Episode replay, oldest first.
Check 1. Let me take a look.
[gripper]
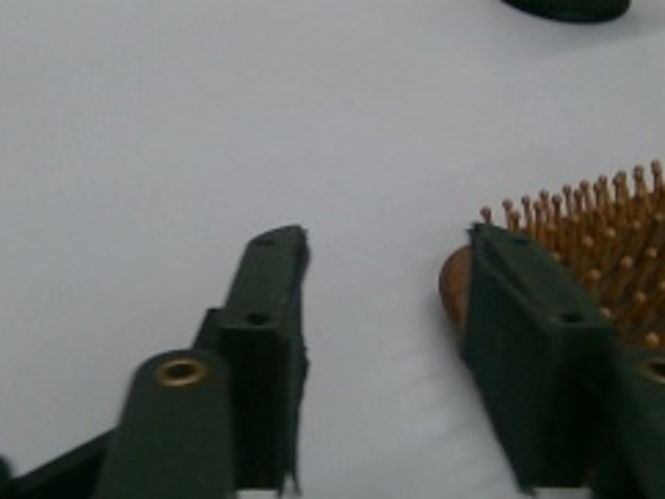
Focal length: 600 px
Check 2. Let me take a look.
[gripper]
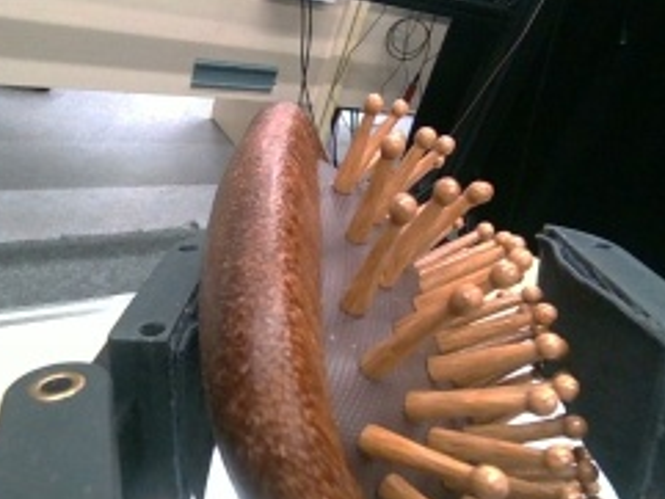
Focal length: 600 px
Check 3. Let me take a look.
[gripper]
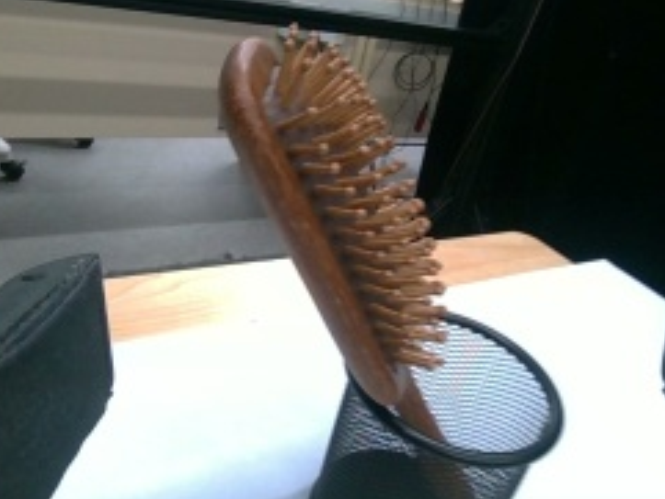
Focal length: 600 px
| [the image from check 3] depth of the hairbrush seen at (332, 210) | 169 millimetres |
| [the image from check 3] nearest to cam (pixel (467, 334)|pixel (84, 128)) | Pixel (467, 334) |
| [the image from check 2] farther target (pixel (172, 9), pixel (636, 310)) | Pixel (172, 9) |
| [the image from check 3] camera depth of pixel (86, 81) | 1271 millimetres |
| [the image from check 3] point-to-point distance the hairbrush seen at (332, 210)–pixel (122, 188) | 1777 millimetres |
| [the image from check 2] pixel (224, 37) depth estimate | 1313 millimetres |
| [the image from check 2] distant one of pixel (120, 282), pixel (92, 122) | Pixel (92, 122) |
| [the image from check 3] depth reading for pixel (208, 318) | 418 millimetres |
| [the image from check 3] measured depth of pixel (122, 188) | 1817 millimetres |
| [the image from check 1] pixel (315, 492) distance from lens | 148 millimetres |
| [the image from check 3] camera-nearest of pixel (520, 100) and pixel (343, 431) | Pixel (343, 431) |
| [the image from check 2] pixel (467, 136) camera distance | 1374 millimetres |
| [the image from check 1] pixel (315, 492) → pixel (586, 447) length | 87 millimetres |
